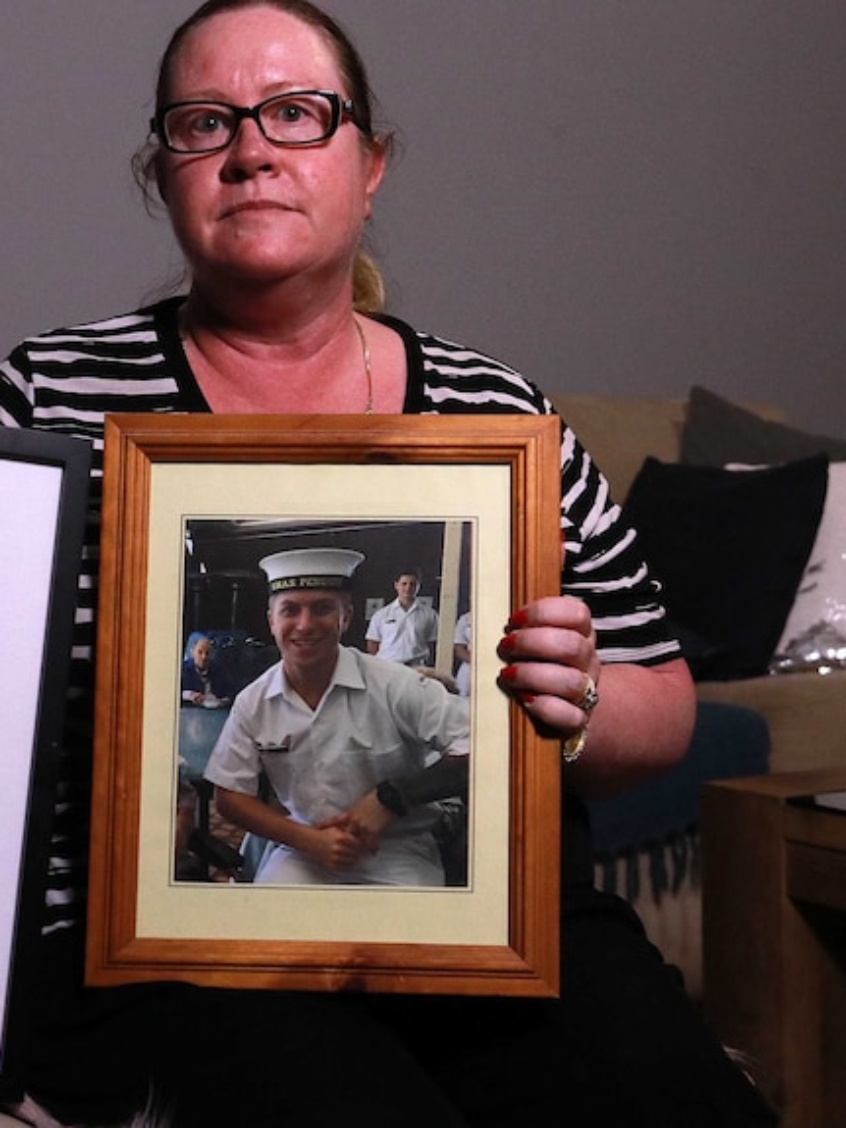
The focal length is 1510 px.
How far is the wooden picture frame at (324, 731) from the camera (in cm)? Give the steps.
Opposite edges: (327, 416), (327, 992)
Real span ≈ 35.3 cm
Apparent span = 992 - 416 = 576 px
Distance = focal length * real span / apparent span = 1510 * 35.3 / 576 = 92.5 cm
